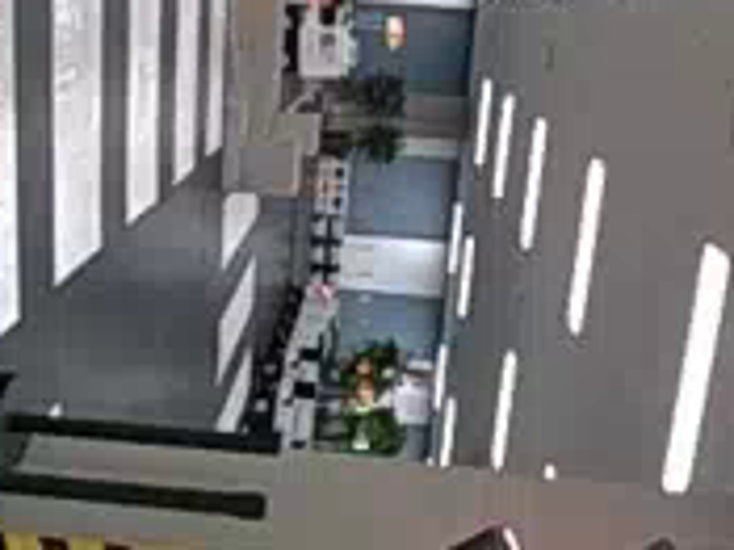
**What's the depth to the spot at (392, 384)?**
1116 centimeters

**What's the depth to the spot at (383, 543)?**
271 centimeters

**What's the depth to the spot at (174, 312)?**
524 centimeters

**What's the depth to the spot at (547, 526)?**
290 centimeters

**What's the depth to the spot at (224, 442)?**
282 centimeters

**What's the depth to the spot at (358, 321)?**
1443 centimeters

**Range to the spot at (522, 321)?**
866 centimeters

